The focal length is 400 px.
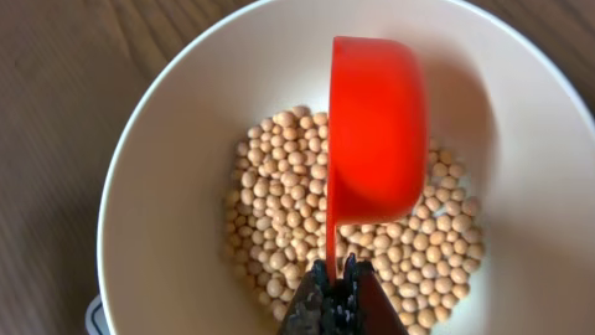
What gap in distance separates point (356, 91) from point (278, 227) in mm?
93

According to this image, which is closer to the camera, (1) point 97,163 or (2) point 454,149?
(2) point 454,149

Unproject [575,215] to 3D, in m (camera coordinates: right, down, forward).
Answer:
(0.087, 0.015, 0.119)

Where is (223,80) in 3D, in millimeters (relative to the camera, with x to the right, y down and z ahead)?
(-30, -36, 168)

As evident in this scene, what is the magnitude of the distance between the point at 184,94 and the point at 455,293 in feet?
0.455

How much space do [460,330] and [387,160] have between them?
93 millimetres

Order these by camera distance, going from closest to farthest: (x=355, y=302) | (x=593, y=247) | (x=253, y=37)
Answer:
(x=355, y=302) < (x=593, y=247) < (x=253, y=37)

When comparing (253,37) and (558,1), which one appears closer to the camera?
(253,37)

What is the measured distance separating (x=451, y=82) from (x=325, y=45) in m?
0.054

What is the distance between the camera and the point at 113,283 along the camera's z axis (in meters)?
0.142

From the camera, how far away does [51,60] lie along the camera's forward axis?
30.0cm

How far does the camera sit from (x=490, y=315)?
15.1 centimetres

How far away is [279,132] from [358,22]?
0.217ft

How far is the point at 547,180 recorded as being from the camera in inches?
5.17

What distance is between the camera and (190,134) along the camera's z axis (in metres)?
0.171

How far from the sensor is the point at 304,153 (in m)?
0.194

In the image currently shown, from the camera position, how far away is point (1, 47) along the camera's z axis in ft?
1.027

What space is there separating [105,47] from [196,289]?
20.3cm

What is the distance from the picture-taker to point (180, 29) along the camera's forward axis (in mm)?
282

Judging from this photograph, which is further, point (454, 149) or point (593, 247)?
point (454, 149)

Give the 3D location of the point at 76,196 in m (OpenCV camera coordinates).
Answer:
(-0.141, 0.019, 0.269)

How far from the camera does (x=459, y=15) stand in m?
0.134

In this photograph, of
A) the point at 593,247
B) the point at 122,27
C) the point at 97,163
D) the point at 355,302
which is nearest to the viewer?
the point at 355,302
